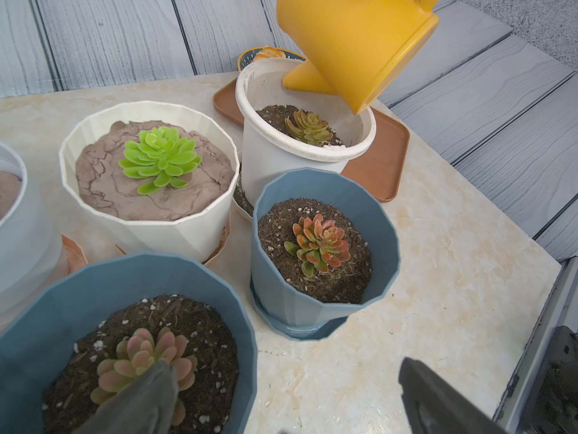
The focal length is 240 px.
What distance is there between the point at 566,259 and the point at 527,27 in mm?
434

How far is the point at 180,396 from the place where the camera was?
15.6cm

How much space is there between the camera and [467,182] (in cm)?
56.9

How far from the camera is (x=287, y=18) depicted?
0.754 feet

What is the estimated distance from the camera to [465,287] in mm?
398

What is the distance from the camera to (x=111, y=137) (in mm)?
217

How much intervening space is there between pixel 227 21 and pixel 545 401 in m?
0.760

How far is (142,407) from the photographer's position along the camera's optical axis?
0.067 metres

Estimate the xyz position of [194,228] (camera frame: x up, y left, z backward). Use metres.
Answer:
(-0.010, 0.077, -0.194)

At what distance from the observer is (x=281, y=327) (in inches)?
10.13

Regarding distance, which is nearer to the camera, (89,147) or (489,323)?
(89,147)

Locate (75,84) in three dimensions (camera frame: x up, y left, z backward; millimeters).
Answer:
(206, 357, -404)

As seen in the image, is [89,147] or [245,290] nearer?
[89,147]

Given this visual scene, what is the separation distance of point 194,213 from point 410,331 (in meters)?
0.310

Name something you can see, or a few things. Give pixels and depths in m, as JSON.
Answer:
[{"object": "yellow watering can", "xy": [358, 49], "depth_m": 0.206}, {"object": "tall white pot", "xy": [278, 158], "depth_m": 0.259}, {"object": "small green-brown succulent", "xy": [309, 127], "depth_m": 0.307}]

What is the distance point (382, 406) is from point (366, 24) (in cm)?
34.8

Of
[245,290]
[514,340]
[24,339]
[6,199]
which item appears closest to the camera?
[24,339]

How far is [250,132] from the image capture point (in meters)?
0.265
